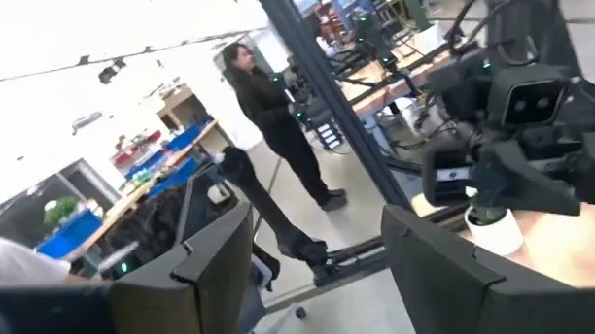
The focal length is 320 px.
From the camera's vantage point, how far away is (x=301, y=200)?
3.288 m

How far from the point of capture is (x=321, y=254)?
764mm

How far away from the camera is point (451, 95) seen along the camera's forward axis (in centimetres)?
35.7

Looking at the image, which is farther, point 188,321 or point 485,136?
point 485,136

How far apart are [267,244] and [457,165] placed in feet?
9.216

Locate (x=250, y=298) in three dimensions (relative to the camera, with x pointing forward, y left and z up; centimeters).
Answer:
(146.1, 21.9, -61.1)

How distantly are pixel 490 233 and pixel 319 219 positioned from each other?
2243mm

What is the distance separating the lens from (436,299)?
0.076 m

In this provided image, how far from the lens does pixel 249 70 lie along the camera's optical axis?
2351 millimetres

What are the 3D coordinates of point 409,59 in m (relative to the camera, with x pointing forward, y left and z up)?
(1.850, -0.657, 0.629)

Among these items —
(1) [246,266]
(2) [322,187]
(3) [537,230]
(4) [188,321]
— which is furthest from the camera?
(2) [322,187]

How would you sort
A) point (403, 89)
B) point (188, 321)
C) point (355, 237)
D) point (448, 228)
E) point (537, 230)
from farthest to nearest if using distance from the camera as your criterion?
1. point (355, 237)
2. point (403, 89)
3. point (448, 228)
4. point (537, 230)
5. point (188, 321)

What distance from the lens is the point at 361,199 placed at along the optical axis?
8.689ft

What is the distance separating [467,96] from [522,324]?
34.6 cm

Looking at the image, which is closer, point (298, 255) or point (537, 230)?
point (537, 230)

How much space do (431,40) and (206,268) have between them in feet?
6.877

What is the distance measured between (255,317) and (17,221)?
3.914 m

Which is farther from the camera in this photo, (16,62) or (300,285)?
(16,62)

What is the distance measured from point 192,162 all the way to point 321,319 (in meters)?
2.366

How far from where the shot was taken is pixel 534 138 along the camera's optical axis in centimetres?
27.6

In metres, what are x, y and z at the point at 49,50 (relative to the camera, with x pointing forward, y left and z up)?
(2.728, 2.206, 1.039)

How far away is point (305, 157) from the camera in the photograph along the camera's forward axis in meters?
2.570

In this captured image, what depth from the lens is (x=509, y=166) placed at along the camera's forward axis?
0.862 feet
